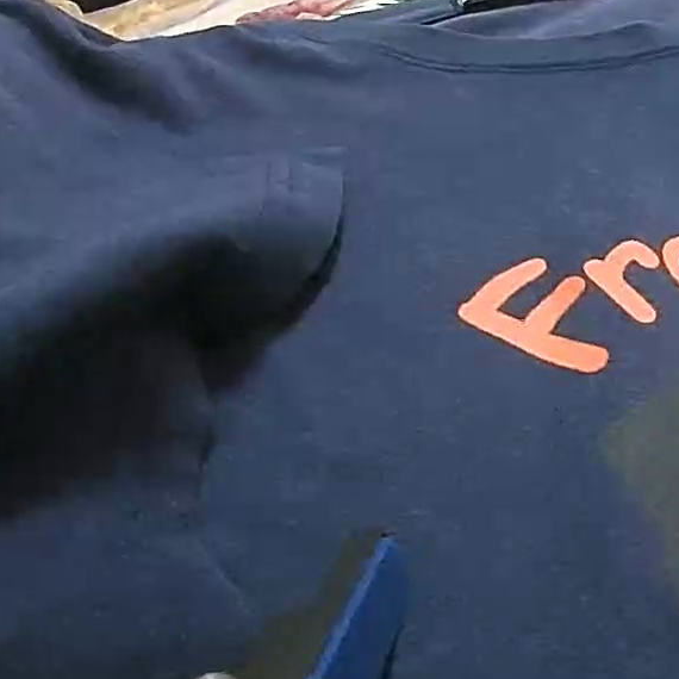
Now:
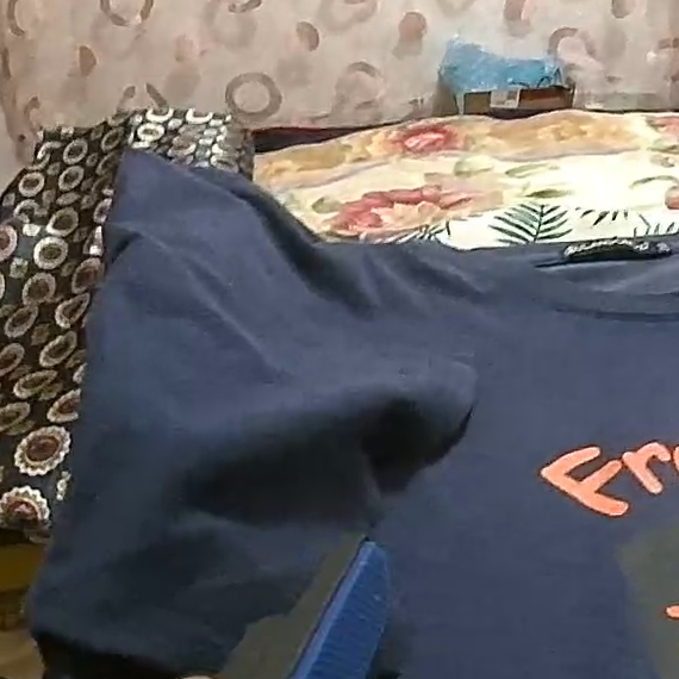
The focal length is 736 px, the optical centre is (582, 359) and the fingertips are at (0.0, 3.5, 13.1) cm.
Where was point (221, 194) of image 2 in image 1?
out of view
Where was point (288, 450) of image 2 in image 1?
[19, 368]
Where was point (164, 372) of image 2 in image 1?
out of view
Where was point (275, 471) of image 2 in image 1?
[4, 406]
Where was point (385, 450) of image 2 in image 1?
[210, 327]
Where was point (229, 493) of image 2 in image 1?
out of view
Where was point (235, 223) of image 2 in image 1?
out of view
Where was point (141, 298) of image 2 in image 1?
out of view
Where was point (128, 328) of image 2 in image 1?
out of view
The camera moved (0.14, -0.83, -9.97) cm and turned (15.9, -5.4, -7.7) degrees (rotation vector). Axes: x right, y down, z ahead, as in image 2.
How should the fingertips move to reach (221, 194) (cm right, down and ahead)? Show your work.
Match in image 1: out of view, so can't triangulate
Depth by eye ~ 26.5 cm
Right of the camera ~ -14.5 cm
Down from the camera ~ -6.6 cm
Offset = (right, down, depth) - fingertips = (-14.5, -6.6, 26.5) - (0.0, 3.5, 13.1) = (-14.5, -10.1, 13.4) cm
Would closing now pinch that exact spot? no
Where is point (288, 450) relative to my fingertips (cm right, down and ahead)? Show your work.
Match in image 1: (19, 368)
Lens distortion: too large to triangulate
Depth by eye ~ 18.5 cm
Right of the camera ~ -7.9 cm
Down from the camera ~ 2.5 cm
Offset = (right, down, depth) - fingertips = (-7.9, 2.5, 18.5) - (0.0, 3.5, 13.1) = (-7.9, -1.0, 5.4) cm
Would closing now pinch that exact spot? no
